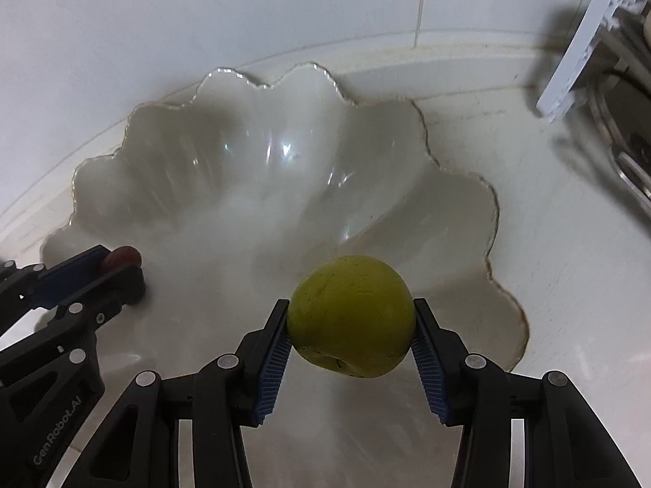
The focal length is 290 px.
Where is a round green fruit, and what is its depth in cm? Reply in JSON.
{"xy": [350, 321], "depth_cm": 8.8}
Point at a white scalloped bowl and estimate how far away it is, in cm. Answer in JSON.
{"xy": [242, 186], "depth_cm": 19.0}
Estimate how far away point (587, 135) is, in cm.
22.6
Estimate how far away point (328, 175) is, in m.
0.175
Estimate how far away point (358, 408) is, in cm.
14.2
